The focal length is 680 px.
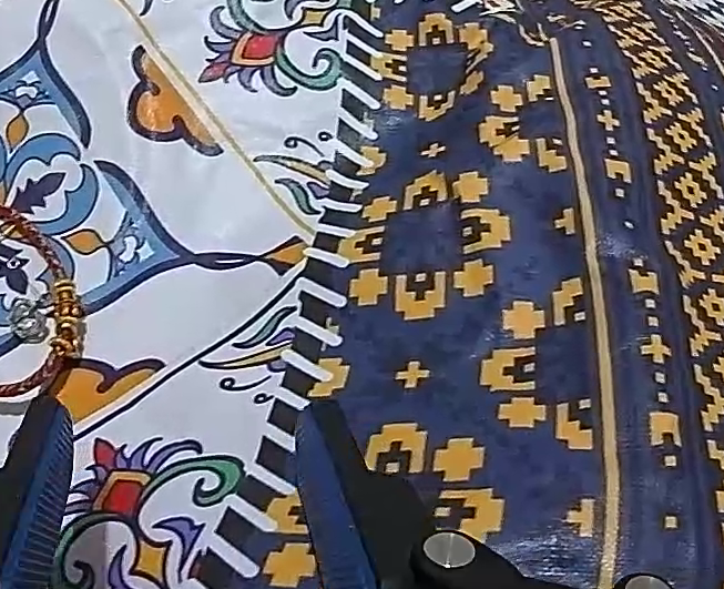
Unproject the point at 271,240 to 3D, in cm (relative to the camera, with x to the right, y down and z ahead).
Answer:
(-2.4, -1.4, 18.0)

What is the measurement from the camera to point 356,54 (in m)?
0.202

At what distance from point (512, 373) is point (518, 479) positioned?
25 mm

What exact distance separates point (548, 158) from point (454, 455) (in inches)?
3.16

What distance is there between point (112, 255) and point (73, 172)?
0.096 ft

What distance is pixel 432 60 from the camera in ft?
0.676

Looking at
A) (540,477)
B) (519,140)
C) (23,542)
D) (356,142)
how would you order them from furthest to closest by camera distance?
1. (356,142)
2. (519,140)
3. (540,477)
4. (23,542)

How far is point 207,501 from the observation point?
12.5 cm

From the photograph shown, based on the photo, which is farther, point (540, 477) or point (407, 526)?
point (540, 477)

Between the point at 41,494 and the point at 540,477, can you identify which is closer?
the point at 41,494

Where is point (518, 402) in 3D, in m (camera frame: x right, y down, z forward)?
(0.031, 0.020, 0.129)

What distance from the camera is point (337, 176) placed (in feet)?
0.625

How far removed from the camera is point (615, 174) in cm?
16.1

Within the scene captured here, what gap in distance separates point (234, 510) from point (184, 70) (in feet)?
0.435

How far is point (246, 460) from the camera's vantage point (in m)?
0.133

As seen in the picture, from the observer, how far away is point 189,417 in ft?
0.484

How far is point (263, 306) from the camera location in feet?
0.547

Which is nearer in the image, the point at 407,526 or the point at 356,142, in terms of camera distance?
the point at 407,526

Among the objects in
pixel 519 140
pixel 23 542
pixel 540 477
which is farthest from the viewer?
pixel 519 140

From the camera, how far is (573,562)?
0.336ft

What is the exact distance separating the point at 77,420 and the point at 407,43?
15.0cm

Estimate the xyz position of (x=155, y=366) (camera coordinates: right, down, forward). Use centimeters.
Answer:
(-5.0, 1.8, 16.1)
